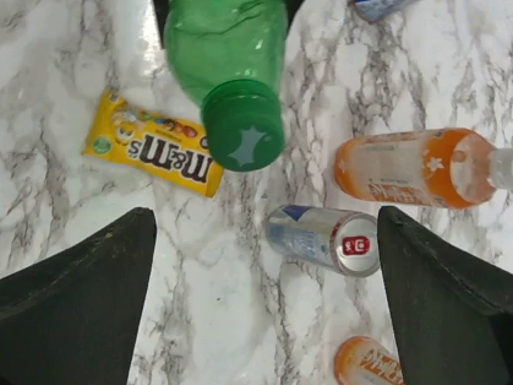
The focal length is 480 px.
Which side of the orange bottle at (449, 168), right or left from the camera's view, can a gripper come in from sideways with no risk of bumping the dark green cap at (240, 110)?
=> right
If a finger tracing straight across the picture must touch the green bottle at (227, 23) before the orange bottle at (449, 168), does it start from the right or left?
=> left
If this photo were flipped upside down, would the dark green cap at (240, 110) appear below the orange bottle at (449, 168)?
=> yes
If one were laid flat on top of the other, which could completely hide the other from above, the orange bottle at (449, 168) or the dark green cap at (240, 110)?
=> the orange bottle
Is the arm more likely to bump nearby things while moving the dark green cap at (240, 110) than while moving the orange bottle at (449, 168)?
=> no
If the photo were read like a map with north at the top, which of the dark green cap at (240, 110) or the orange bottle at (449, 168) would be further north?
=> the dark green cap
